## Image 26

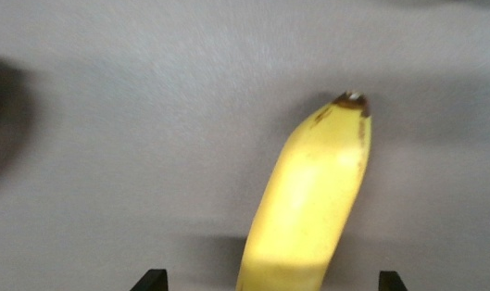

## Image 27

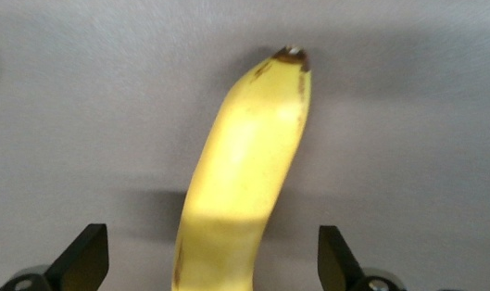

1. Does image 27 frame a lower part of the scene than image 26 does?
Yes.
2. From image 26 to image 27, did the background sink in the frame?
No.
